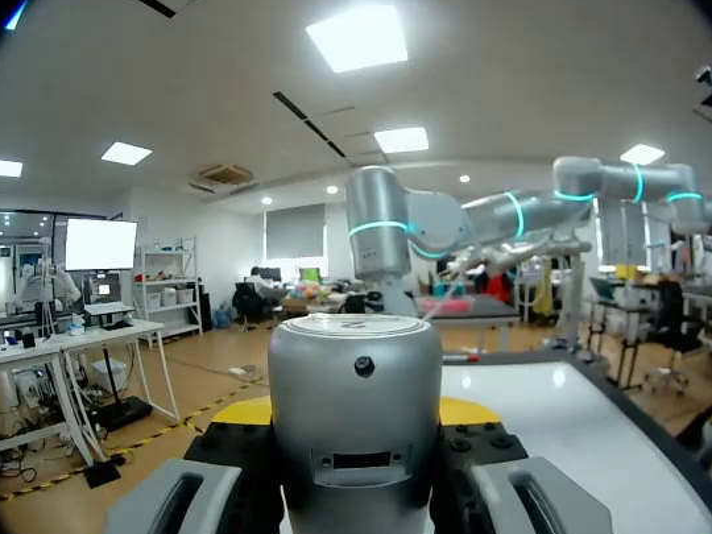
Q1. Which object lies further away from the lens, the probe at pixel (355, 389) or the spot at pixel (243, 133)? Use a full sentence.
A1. Of the probe at pixel (355, 389) and the spot at pixel (243, 133), the one sitting further away is the spot at pixel (243, 133).

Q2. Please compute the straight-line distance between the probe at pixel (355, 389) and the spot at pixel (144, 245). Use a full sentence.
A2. The 3D distance between the probe at pixel (355, 389) and the spot at pixel (144, 245) comes to 4.64 m.

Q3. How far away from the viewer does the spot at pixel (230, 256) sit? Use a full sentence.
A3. The spot at pixel (230, 256) has a depth from the camera of 5.44 m.

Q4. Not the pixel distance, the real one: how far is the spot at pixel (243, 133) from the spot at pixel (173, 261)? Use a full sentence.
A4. distance from the spot at pixel (243, 133) to the spot at pixel (173, 261) is roughly 2.93 m

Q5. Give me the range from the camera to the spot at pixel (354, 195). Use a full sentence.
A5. The scene depth at the spot at pixel (354, 195) is 0.46 m.

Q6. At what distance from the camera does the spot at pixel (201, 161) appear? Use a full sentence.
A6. The estimated depth of the spot at pixel (201, 161) from the camera is 3.26 m.

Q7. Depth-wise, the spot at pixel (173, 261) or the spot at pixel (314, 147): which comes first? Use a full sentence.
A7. Checking the spot at pixel (173, 261) against the spot at pixel (314, 147), the one with less depth is the spot at pixel (314, 147).

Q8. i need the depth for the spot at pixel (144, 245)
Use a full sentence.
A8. The spot at pixel (144, 245) lies at roughly 3.37 m from the camera.

